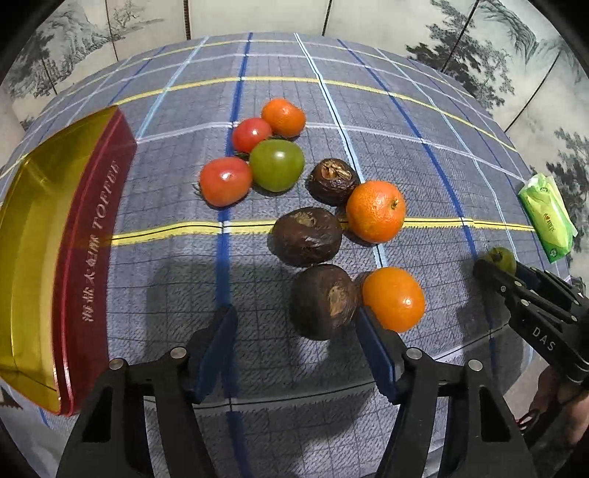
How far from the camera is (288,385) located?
110mm

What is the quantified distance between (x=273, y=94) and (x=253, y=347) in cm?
24.7

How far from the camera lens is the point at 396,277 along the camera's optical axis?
0.371 feet

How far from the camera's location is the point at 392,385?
6.3cm

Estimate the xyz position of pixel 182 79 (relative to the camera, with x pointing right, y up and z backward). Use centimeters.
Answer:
(-15.7, 23.4, -21.8)

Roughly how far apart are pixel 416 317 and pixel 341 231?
0.215 ft

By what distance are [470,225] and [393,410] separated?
0.591 feet

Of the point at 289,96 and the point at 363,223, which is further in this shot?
the point at 289,96

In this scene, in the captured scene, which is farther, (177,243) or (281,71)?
(281,71)

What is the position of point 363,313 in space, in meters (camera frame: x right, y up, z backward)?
(0.033, -0.031, -0.103)

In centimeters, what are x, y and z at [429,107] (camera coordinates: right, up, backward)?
(21.8, 23.0, -26.5)

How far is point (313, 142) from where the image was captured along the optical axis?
0.183m

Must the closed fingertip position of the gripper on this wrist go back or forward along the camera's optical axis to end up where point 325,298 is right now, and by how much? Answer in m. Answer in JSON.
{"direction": "back", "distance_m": 0.027}

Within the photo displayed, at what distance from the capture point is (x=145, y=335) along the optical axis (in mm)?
108

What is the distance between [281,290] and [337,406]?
7.9cm

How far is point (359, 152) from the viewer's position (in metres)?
0.185

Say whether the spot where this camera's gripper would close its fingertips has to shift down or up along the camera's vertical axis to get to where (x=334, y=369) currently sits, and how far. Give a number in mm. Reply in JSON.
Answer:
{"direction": "down", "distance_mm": 35}

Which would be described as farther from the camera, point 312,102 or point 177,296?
point 312,102

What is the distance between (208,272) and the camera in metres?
0.129

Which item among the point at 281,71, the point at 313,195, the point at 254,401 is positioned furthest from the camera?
the point at 281,71

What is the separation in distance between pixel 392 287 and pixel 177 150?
194mm

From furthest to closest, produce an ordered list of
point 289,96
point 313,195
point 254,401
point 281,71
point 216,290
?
point 281,71
point 289,96
point 313,195
point 216,290
point 254,401

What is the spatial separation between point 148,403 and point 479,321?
0.250 m

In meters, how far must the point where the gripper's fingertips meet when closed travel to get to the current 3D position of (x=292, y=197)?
0.076

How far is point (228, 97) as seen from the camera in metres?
0.202

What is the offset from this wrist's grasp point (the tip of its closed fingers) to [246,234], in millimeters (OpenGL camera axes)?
(-31, 44, -12)

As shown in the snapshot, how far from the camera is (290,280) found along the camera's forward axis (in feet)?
0.440
